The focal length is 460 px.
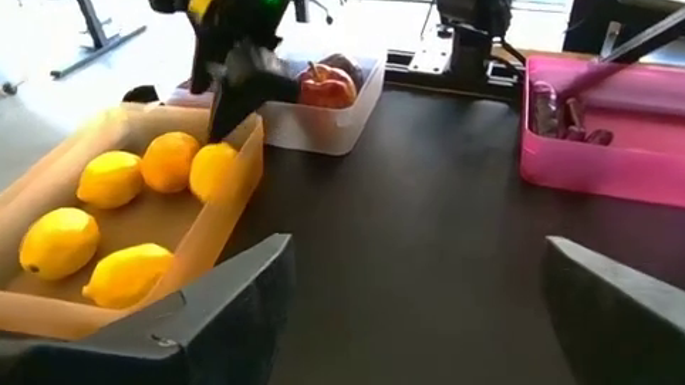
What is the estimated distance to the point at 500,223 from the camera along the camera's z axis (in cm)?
45.5

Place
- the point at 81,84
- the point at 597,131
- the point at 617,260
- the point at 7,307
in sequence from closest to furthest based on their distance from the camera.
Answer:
the point at 7,307 → the point at 617,260 → the point at 597,131 → the point at 81,84

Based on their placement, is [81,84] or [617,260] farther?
[81,84]

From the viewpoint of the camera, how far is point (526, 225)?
451 mm

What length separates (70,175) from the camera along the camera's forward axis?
48.6 cm

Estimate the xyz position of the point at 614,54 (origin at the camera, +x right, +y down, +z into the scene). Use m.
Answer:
(0.351, -0.178, 0.563)

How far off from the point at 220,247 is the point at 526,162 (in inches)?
12.73

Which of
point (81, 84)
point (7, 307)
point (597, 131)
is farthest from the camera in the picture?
point (81, 84)

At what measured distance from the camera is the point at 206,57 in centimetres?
40.5

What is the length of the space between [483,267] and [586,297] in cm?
34.3

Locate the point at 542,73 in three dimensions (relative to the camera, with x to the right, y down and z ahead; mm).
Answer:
(265, -158, 588)

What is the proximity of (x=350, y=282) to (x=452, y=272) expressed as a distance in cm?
9.3

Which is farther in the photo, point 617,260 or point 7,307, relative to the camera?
point 617,260

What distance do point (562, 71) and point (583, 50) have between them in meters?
0.388

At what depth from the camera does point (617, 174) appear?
0.445 meters

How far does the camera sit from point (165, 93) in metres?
0.566

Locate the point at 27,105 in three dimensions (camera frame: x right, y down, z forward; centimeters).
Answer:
(-169.2, -46.9, 256.8)

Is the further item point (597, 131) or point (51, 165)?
point (597, 131)

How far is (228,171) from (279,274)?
13.96 inches

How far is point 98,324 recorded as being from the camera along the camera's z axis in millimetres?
339

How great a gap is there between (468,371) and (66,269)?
0.352 meters

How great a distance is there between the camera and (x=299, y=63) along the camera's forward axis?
2.173 ft

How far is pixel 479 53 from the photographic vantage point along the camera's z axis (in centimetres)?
62.0
